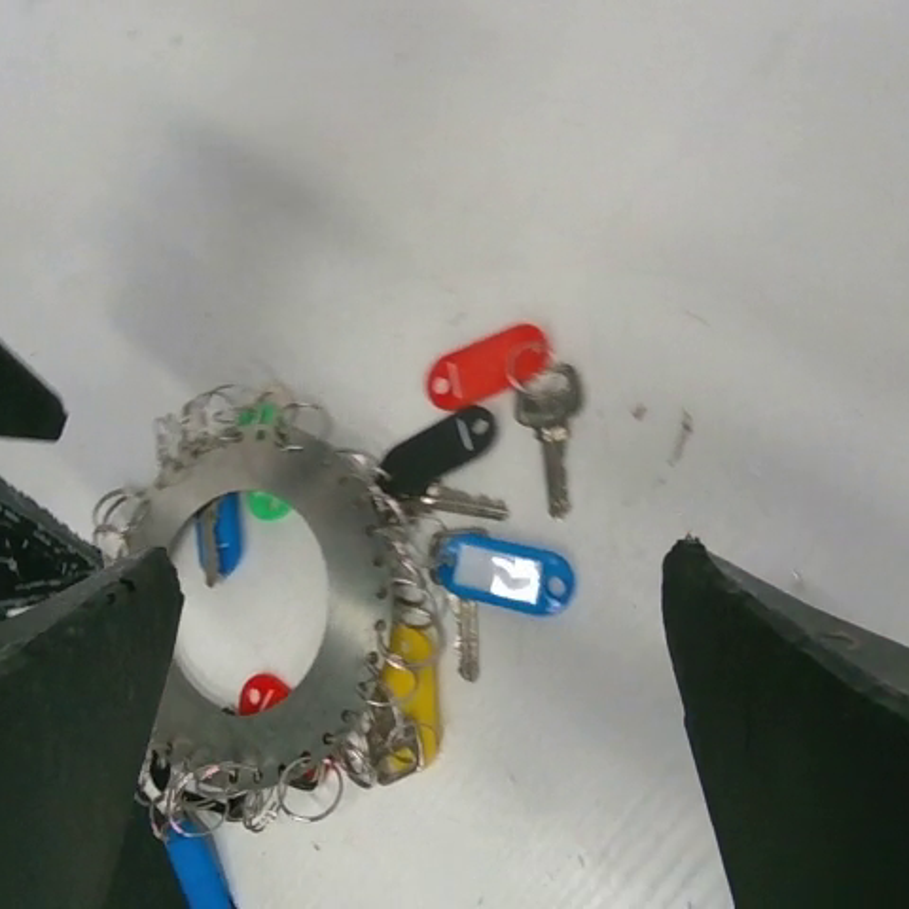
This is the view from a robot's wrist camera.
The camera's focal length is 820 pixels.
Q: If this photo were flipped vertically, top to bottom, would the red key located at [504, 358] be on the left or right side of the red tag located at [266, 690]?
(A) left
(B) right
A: B
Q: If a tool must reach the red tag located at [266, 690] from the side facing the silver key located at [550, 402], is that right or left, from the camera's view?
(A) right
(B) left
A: A
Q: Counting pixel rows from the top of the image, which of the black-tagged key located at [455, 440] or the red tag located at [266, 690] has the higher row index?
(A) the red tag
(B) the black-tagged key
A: A
